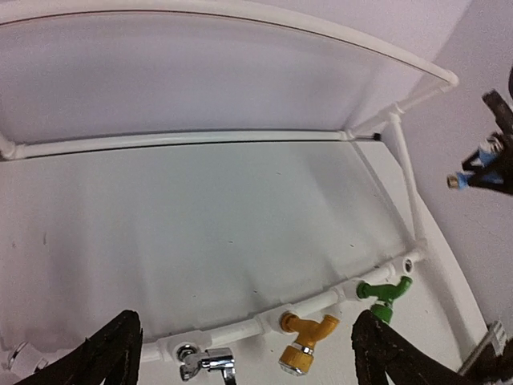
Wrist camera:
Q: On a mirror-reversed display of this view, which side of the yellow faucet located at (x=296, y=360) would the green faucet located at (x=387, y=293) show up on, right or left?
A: left
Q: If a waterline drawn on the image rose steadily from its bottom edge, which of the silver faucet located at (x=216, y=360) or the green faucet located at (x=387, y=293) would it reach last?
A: the green faucet
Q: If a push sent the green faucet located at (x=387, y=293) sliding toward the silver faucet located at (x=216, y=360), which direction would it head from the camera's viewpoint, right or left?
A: left
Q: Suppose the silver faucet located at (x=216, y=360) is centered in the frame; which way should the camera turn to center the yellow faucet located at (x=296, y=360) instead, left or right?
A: right
